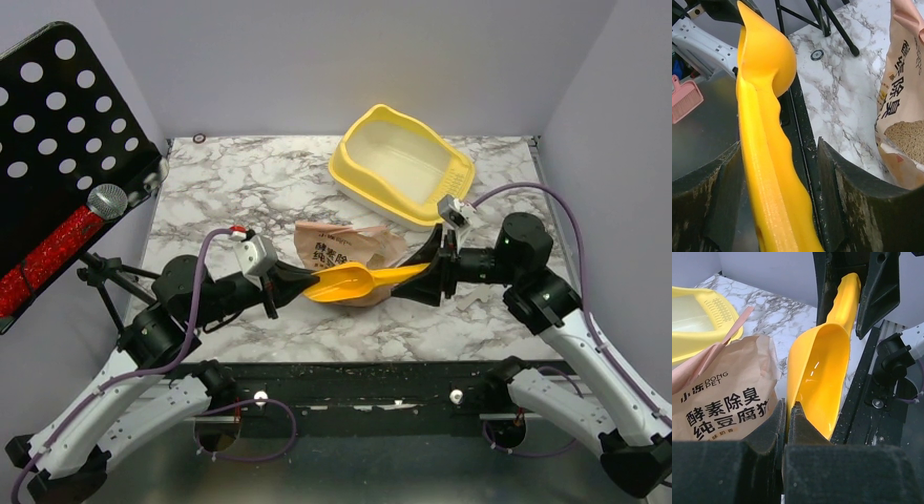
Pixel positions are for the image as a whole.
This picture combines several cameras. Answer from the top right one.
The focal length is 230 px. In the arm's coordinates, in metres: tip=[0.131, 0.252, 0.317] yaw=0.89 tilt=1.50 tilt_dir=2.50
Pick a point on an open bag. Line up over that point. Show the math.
Open bag: at (904, 91)
Where the gripper would land: (781, 144)
Offset right in the image ≈ 0.094 m
Offset up in the image ≈ 0.085 m
Image right, in the arm's axes = (cos(yaw), sin(yaw)) = (cos(0.89), sin(0.89)) = (0.629, 0.777)
Image up, in the arm's axes = (-sin(yaw), cos(yaw)) = (-0.777, 0.629)
Move = offset right × image right + offset up × image up = 0.094 × (0.629, 0.777) + 0.085 × (-0.777, 0.629) = (-0.007, 0.127) m
New position = tip + move = (0.131, 0.252) + (-0.007, 0.127) = (0.124, 0.379) m
Distance to move = √((-0.007)² + 0.127²) = 0.127 m
Lined up before the move (within 0.02 m)? 0.127 ≥ 0.02, so no
